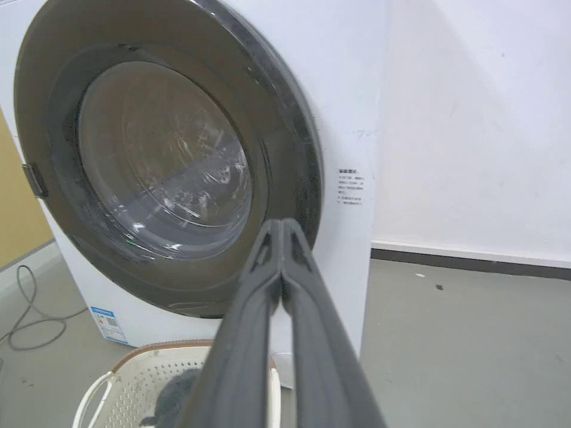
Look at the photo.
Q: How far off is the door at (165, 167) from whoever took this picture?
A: Roughly 467 mm.
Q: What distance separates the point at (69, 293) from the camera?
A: Roughly 915 mm.
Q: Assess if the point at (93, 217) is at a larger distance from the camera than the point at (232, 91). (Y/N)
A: Y.
